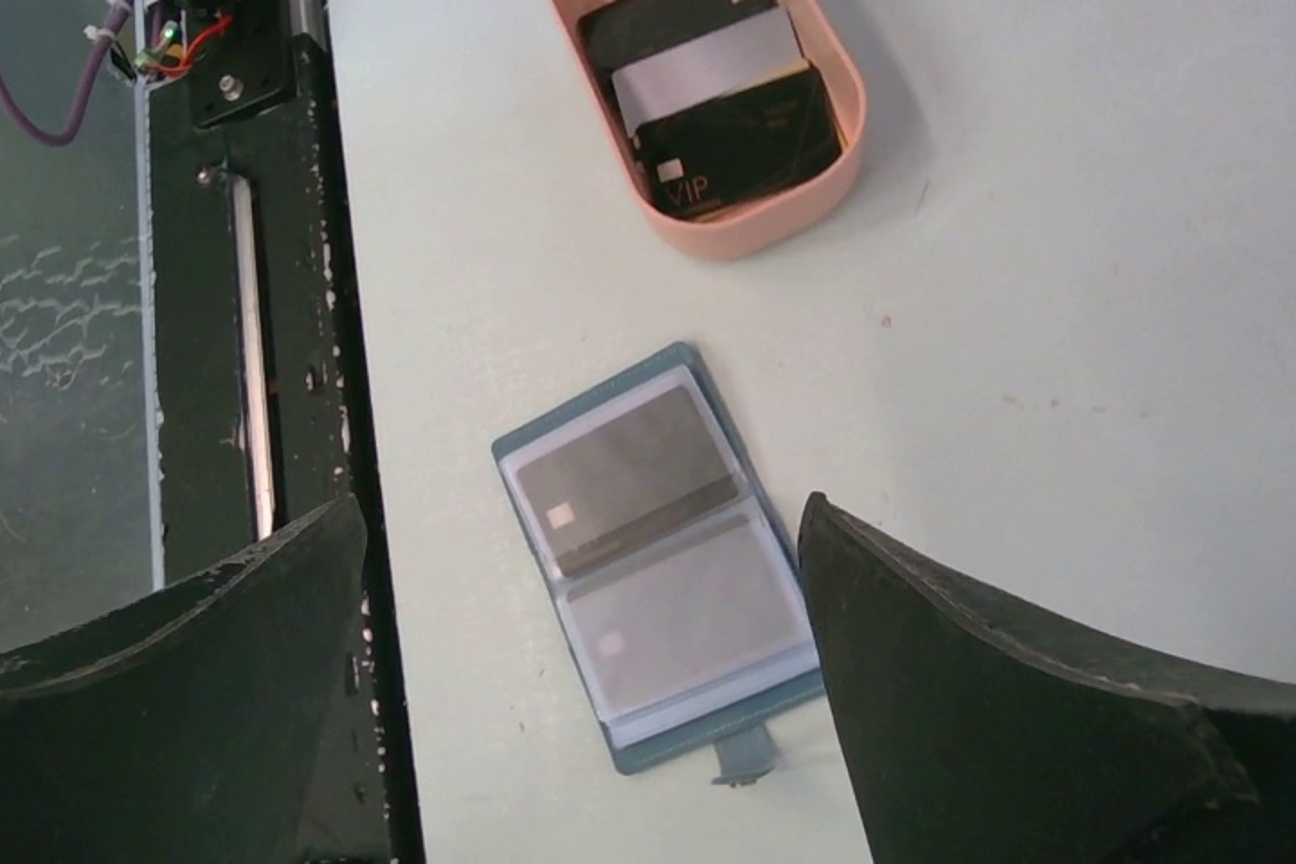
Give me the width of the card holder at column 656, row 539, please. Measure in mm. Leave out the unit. 99
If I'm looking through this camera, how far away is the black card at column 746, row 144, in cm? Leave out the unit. 35.2
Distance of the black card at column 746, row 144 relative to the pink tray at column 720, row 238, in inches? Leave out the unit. 2.2
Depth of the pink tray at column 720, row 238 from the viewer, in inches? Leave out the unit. 12.9
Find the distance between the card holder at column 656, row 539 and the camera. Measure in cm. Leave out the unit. 32.8
